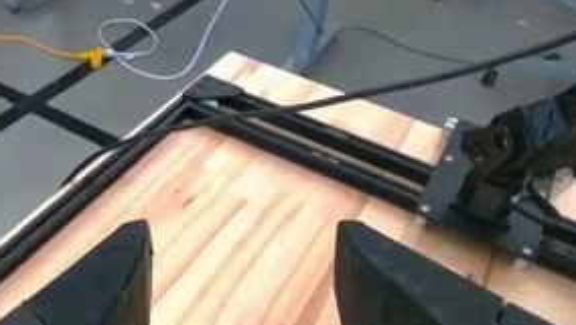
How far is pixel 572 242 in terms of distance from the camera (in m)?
0.76

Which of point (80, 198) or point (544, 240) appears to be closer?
point (80, 198)

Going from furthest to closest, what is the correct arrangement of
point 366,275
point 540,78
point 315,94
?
point 540,78 → point 315,94 → point 366,275

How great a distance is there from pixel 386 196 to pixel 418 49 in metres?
2.41

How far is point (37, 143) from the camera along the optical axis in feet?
6.85

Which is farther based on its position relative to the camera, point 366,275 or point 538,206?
point 538,206

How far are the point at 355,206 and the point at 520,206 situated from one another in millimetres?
171

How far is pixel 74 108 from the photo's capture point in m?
2.27

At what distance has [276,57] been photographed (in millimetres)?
2814

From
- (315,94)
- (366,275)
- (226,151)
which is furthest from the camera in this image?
(315,94)

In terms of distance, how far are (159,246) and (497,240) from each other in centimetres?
35.3

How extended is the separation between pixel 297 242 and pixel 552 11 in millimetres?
3366

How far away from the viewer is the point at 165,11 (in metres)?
2.98

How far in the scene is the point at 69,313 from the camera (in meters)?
0.07

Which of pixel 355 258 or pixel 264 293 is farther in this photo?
pixel 264 293

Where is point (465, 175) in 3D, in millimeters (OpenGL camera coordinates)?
(187, -14, -747)

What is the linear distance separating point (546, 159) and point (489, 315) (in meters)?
0.63

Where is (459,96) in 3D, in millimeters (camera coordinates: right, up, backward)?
(672, 267, -2760)

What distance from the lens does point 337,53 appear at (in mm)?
2923

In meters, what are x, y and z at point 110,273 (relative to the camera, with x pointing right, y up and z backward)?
(-0.023, -0.014, -0.082)

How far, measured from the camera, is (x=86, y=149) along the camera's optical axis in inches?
82.87

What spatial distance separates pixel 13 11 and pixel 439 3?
83.63 inches

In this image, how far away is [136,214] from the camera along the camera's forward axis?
0.69m
